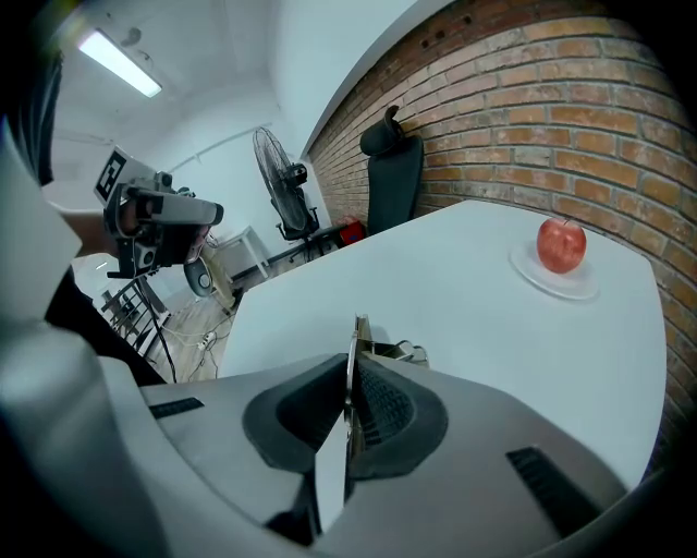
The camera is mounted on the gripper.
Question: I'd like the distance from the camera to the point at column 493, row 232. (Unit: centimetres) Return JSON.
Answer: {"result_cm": 29.2}

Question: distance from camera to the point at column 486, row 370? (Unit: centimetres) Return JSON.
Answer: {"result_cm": 11.5}

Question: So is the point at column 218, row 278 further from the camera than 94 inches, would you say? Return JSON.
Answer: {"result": false}

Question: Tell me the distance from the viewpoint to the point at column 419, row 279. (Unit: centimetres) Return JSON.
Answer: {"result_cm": 25.0}

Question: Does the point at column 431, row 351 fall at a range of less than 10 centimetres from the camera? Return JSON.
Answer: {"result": false}

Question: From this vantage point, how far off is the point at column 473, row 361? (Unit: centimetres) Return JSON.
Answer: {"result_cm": 12.7}

